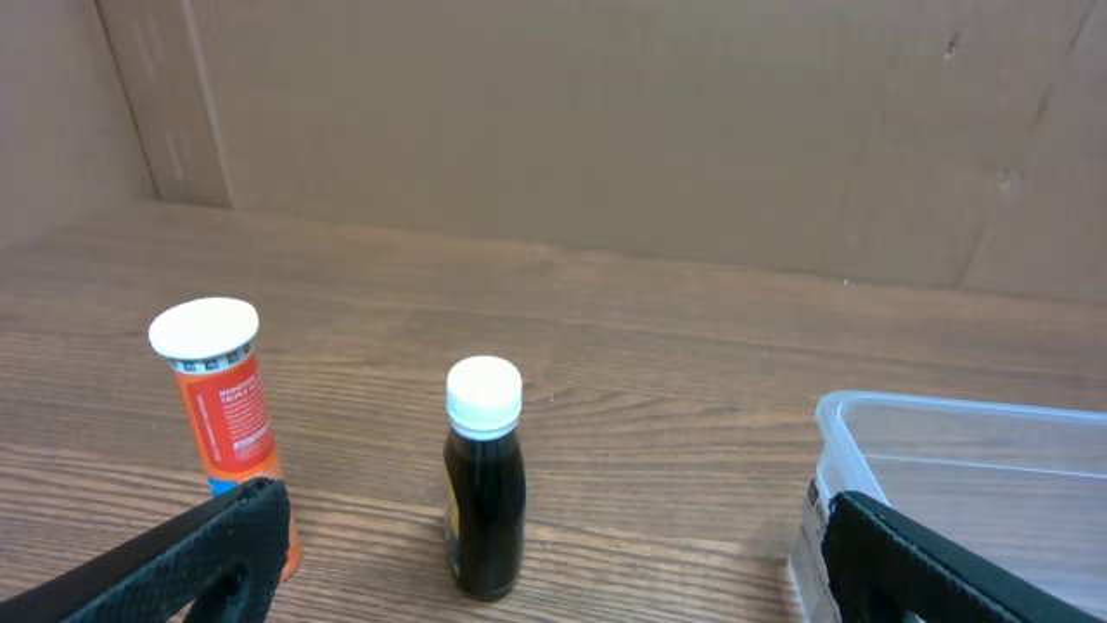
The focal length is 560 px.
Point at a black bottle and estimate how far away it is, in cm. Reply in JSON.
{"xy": [486, 476], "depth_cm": 22.1}
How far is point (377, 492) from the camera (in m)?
0.305
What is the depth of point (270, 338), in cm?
42.5
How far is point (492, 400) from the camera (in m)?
0.214
